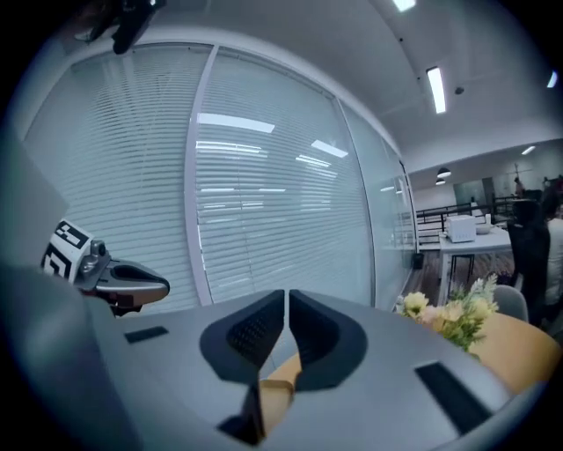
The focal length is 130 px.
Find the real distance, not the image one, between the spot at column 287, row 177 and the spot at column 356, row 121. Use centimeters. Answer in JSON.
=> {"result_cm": 132.1}
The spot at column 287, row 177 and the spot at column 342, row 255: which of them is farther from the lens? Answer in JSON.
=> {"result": "spot at column 342, row 255"}
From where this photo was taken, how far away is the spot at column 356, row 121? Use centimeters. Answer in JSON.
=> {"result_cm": 114.1}
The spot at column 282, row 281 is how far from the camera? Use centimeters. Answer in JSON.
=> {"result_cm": 53.7}
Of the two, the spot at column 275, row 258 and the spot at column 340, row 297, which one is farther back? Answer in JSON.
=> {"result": "spot at column 340, row 297"}
